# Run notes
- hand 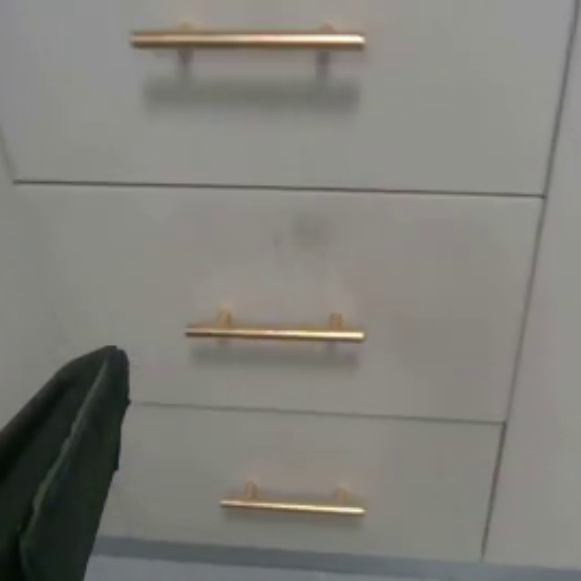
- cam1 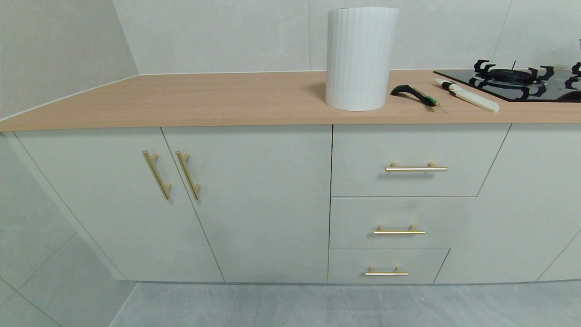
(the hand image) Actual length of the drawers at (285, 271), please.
399 mm
